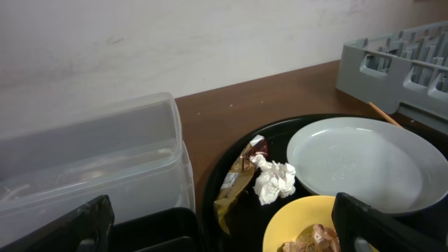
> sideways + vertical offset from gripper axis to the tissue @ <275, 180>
6.2 cm right / 10.6 cm down.
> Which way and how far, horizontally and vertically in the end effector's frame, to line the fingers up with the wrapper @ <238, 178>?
1.9 cm right / 12.2 cm down.
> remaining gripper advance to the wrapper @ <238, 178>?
Around 17.0 cm.
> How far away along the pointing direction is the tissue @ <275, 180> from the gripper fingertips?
Around 14.6 cm.
